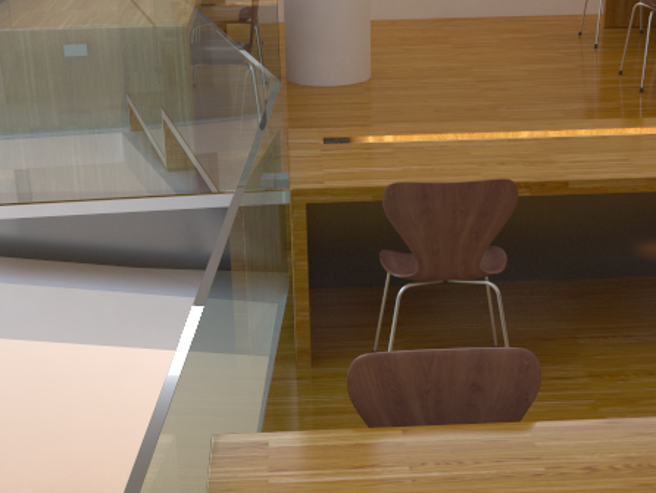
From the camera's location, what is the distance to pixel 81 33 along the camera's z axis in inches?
179

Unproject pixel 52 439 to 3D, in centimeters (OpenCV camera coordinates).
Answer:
(-194, 136, 915)

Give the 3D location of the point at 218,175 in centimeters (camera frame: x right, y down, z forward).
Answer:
(-40, -25, 476)

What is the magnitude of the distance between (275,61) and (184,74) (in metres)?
0.32

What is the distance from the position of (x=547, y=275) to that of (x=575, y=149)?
70cm

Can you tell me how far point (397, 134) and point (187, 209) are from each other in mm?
930

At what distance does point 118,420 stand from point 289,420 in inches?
216

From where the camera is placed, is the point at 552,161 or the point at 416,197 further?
the point at 552,161

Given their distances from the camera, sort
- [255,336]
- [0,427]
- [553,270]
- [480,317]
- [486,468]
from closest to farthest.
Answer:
1. [486,468]
2. [255,336]
3. [480,317]
4. [553,270]
5. [0,427]

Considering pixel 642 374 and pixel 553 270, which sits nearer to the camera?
pixel 642 374

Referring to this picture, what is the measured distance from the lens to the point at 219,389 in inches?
113

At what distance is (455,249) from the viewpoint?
3810 millimetres

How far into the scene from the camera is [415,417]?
103 inches

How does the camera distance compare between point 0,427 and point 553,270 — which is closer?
point 553,270

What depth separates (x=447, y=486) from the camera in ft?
7.40

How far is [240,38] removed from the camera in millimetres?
4615

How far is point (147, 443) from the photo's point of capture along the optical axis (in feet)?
6.82

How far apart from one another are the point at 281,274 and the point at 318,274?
1.12ft

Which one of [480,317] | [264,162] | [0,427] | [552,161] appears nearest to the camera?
[264,162]

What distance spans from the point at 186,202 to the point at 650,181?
168 cm

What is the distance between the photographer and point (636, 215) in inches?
191

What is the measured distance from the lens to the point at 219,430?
2853mm

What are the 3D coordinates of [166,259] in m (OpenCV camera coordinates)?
(-0.63, 0.05, 5.09)
